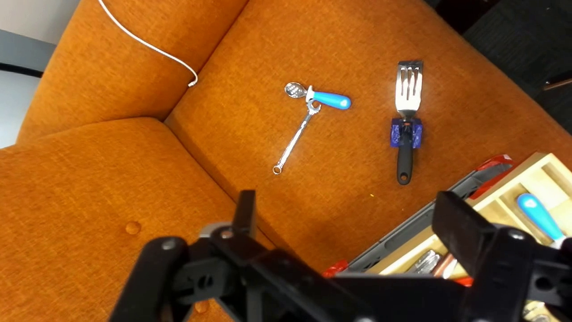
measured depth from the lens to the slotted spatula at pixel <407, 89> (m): 0.606
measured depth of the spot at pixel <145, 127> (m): 0.710
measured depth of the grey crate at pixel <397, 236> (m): 0.633
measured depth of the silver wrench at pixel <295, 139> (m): 0.682
